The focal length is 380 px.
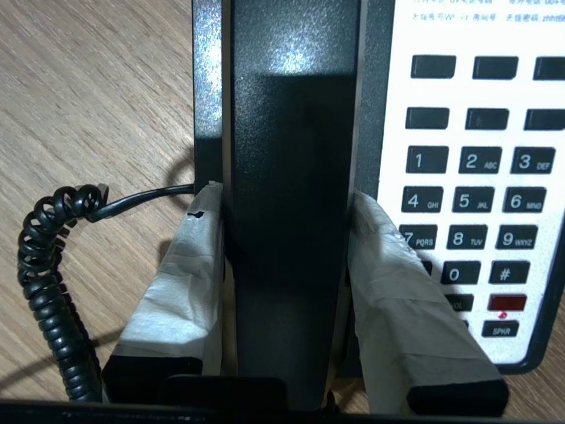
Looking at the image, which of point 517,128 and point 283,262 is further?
point 517,128

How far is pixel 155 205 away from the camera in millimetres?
193

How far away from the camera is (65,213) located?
0.17 metres

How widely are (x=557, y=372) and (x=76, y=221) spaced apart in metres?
0.28

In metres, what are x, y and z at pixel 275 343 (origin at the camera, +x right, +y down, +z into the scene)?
(-0.003, 0.049, 0.142)

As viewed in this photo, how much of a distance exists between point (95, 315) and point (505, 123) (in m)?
0.22

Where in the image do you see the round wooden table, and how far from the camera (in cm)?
(17, 117), 17.7 cm

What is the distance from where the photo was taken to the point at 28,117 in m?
0.18

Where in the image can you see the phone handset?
[291, 176]

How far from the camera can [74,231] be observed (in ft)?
0.61

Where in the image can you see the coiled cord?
(46,283)

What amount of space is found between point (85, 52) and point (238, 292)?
141mm

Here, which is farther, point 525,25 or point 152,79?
point 152,79

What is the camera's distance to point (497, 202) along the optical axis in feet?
0.59

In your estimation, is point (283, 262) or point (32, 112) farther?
point (32, 112)

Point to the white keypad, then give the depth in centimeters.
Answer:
(483,194), 17.8 centimeters

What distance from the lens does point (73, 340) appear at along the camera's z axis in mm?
182

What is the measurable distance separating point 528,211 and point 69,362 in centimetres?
22.8

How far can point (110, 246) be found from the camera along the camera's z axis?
0.19 m

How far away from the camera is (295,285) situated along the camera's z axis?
13.7 centimetres

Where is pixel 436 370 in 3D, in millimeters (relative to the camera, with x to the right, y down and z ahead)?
(30, 31, 77)
